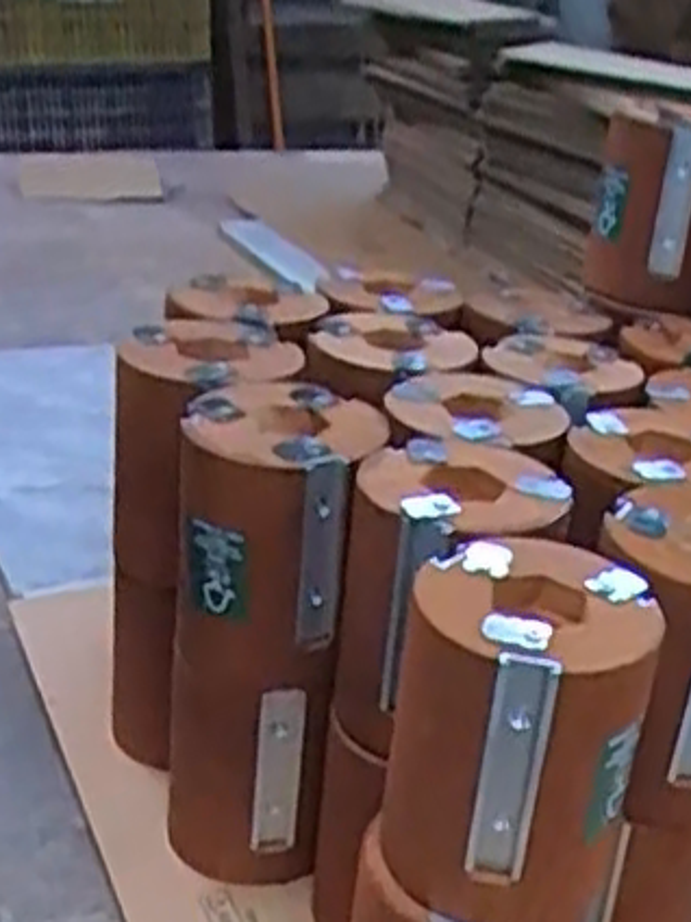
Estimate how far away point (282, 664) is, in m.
0.505
